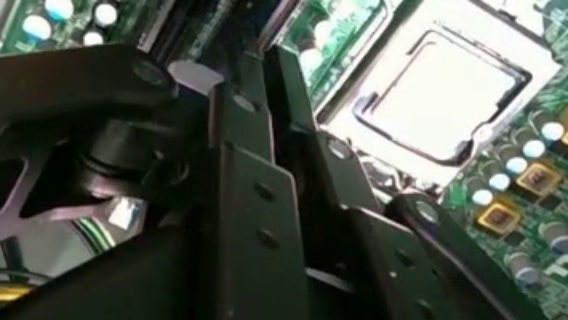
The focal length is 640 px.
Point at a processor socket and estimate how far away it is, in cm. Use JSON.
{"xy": [452, 68], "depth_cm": 17.8}
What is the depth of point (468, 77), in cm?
17.9
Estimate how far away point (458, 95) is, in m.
0.182
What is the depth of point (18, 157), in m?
0.091
